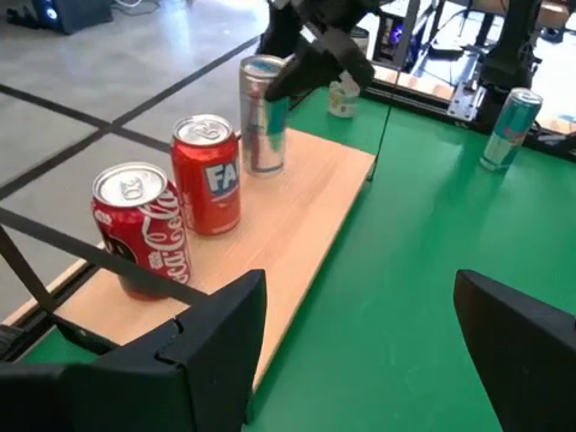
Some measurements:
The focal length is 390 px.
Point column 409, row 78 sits 0.903 m from the camera.
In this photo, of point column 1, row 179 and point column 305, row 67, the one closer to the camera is point column 305, row 67.
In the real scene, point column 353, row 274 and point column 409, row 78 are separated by 0.608 m, point to point.
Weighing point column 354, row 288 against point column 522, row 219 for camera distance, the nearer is point column 354, row 288.
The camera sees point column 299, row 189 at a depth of 0.526 m.
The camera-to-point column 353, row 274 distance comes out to 0.497 m.
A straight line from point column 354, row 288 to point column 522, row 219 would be 0.324 m long.
